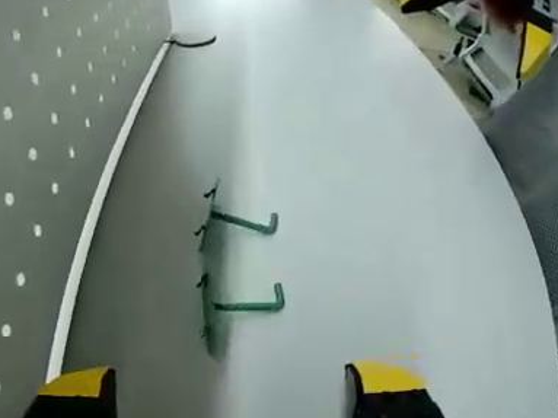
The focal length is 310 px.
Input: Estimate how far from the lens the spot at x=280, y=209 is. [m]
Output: 0.195 m
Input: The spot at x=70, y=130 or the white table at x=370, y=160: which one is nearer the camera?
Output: the spot at x=70, y=130
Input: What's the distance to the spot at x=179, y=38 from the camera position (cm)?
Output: 33.2 cm
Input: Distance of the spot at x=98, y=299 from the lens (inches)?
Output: 5.7 in
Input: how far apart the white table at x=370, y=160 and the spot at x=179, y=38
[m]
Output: 0.279 m
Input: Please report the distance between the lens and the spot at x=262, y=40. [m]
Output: 0.338 m
